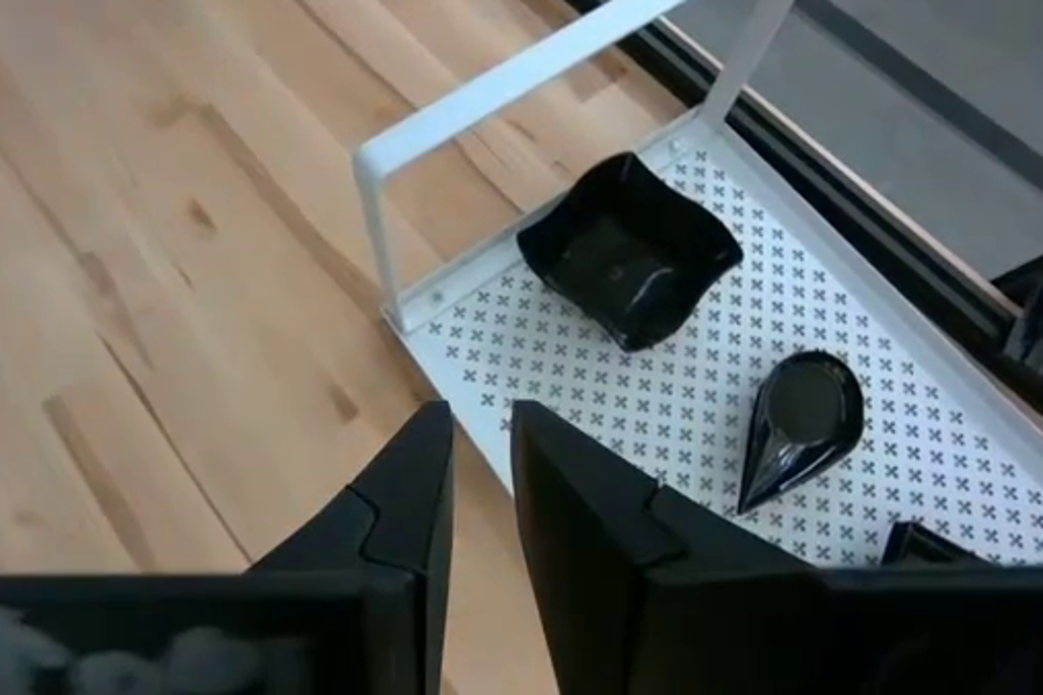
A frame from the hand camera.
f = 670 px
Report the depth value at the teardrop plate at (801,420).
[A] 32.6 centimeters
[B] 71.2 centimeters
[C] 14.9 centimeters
A
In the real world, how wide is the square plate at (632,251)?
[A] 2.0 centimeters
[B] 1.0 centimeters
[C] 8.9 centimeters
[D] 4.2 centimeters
C
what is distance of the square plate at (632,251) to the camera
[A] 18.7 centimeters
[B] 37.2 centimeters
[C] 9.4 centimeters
B
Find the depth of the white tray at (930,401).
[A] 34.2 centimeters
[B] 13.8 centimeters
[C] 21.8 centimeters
A
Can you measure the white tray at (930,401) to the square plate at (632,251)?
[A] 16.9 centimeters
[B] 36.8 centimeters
A
